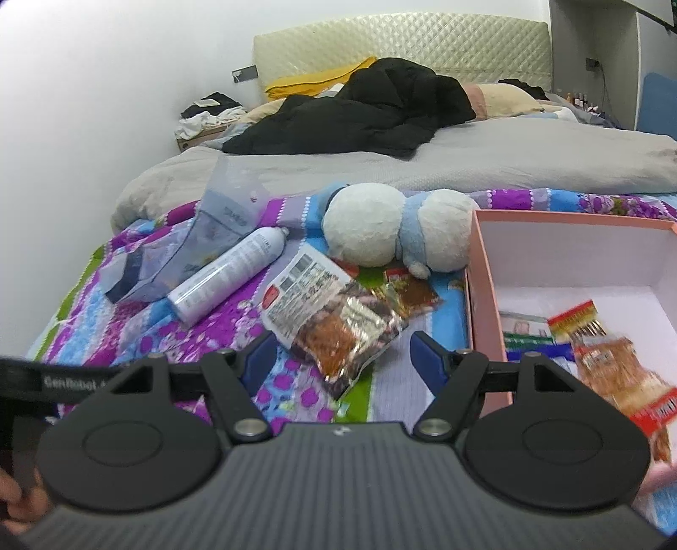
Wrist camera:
Along the viewing direction, how far away is the spot at pixel (432, 192) in metres?
0.409 meters
i need the depth for the spot at pixel (394, 145)
Report lengths in metres.
0.685 meters
Please report the distance between the lens and the spot at pixel (284, 135). Report lengths in metres.
0.729 meters
In this picture, how far from the camera is the spot at pixel (246, 177) in metres?
0.495 meters
Please determine whether the spot at pixel (409, 193) is closer to the camera than the spot at pixel (485, 64).
yes
How far from the camera would you say the spot at pixel (380, 109) is in metres?
0.755 meters
